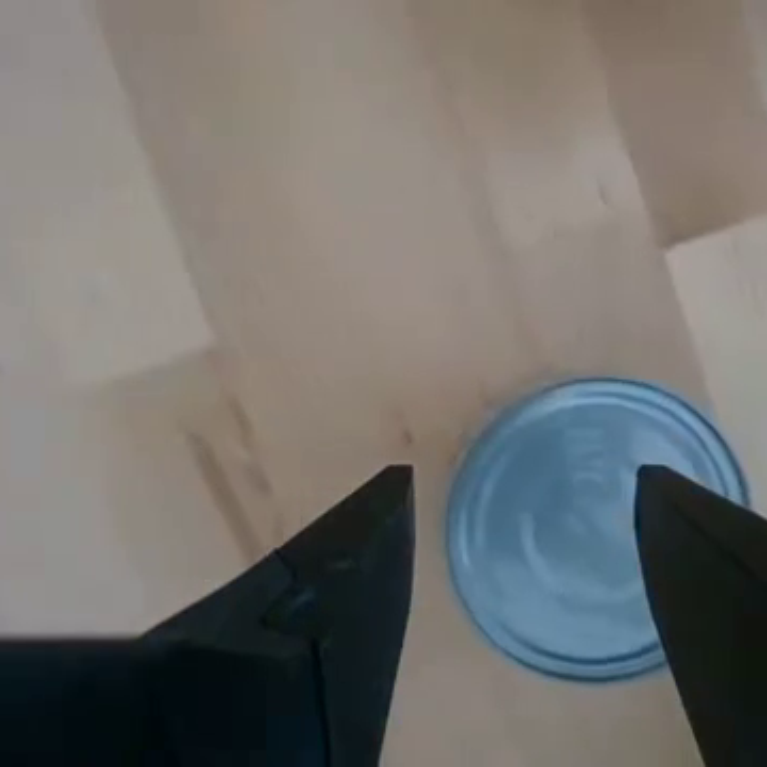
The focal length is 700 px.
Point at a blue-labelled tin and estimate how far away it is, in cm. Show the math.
Position in the image: (544, 486)
Edges: (512, 657), (655, 386)
Span in pixels = √((655 - 512)² + (657 - 386)²) = 306 px
Actual span ≈ 9.3 cm
Depth = focal length × actual span / span in pixels = 700 × 9.3 / 306 = 21.3 cm
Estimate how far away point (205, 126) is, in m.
0.209
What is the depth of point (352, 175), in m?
0.211
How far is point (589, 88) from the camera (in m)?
0.213
